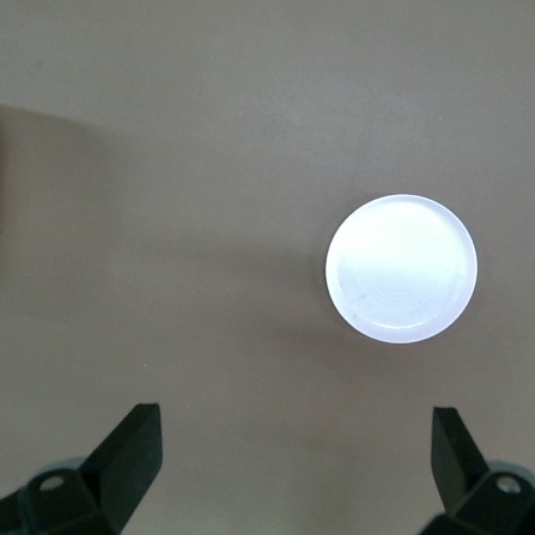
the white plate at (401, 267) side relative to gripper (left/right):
Right.
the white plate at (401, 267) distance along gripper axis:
413 mm.
